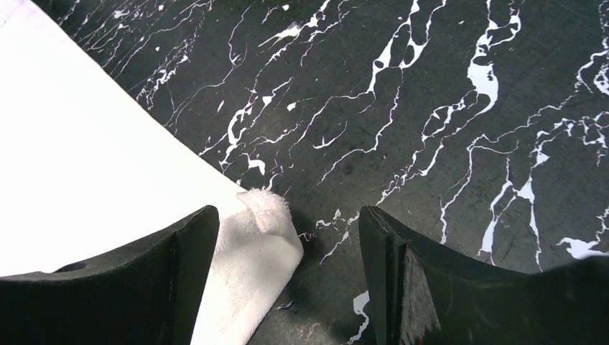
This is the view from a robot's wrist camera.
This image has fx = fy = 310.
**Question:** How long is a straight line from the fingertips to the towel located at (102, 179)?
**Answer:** The gap from the gripper tips to the towel located at (102, 179) is around 0.196m.

